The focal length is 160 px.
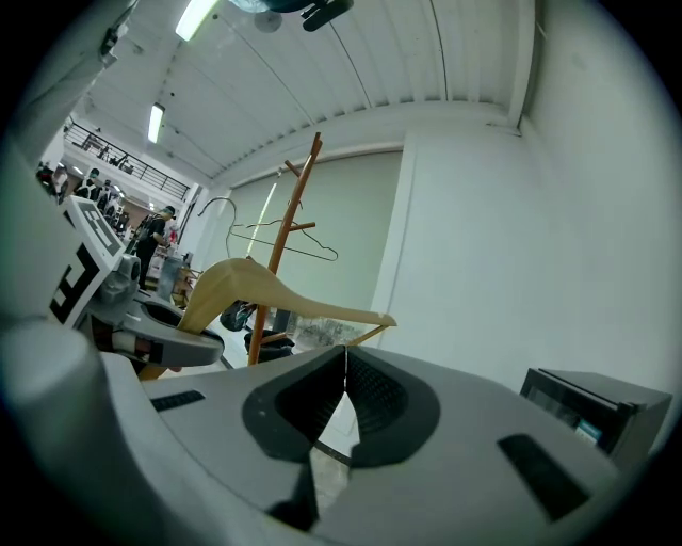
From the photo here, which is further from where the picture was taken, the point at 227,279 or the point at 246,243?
the point at 246,243

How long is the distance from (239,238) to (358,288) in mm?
2014

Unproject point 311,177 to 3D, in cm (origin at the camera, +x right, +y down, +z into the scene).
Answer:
(-38.5, -104.8, 170.1)

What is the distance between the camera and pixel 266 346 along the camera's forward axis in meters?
1.096

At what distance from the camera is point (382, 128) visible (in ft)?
3.955

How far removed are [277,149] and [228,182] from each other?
1928 mm

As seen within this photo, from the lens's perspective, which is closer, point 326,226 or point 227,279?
point 227,279

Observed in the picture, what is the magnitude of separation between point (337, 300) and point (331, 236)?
54.3cm

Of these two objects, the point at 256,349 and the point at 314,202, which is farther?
the point at 314,202

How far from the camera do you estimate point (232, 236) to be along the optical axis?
2.235 m

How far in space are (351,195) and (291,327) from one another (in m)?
1.413

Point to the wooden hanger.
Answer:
(257,293)

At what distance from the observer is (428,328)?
733 millimetres

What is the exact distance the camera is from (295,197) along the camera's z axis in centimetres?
52.4

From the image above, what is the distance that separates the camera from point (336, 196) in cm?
145.1

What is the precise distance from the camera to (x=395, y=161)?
1268mm

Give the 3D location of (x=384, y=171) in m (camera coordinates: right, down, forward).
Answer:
(0.352, -0.868, 1.295)

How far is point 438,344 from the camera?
2.272 feet
